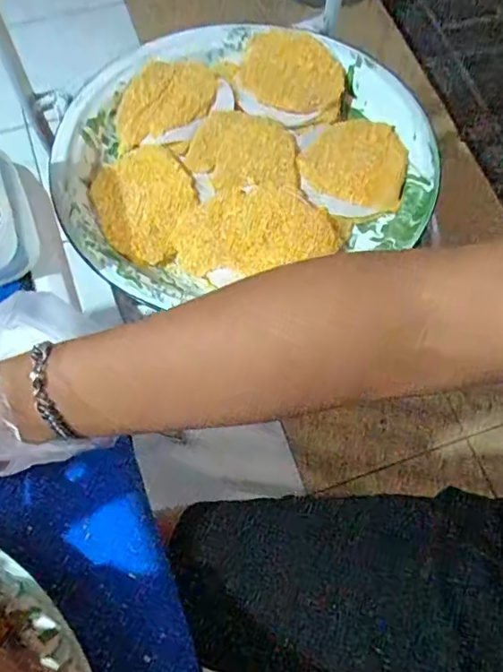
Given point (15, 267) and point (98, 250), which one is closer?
point (15, 267)

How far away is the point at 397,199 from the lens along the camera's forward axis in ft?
1.746

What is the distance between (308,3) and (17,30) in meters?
0.798

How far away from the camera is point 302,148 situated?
555 millimetres

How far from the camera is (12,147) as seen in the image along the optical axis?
63.1 centimetres

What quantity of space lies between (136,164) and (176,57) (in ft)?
0.519

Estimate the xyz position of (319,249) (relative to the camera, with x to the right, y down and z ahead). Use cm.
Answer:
(6.5, -8.1, 50.2)

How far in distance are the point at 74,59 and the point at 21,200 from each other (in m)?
1.226

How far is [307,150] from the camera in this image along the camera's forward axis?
0.552 metres

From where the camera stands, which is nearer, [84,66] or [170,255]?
[170,255]

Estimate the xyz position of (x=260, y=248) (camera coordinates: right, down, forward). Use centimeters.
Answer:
(0.8, -8.2, 49.8)

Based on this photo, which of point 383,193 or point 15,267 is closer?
point 15,267

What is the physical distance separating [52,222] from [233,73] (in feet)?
0.913

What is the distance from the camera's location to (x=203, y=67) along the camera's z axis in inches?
23.81

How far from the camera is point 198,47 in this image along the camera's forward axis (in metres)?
0.612

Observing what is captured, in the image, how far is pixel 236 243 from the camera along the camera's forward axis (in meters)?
0.497

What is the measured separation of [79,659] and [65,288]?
28.0cm

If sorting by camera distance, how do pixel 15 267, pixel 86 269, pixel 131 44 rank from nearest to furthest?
1. pixel 15 267
2. pixel 86 269
3. pixel 131 44

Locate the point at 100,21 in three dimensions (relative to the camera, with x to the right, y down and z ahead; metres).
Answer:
(-0.380, -0.791, 1.343)

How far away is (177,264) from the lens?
1.689 feet

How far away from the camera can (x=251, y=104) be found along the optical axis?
1.908 ft

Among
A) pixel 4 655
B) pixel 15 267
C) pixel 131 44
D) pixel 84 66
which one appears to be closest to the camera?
pixel 4 655

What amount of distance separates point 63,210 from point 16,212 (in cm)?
6.0
